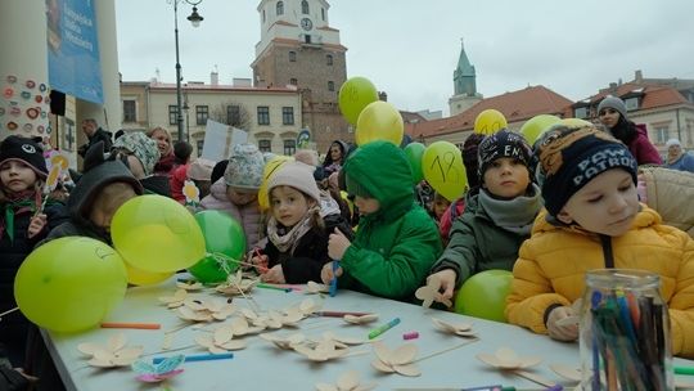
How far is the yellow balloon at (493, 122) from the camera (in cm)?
502.5
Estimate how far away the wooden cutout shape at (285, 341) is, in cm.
138.8
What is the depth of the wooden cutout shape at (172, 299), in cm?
205.5
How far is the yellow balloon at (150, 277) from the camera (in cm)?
225.9
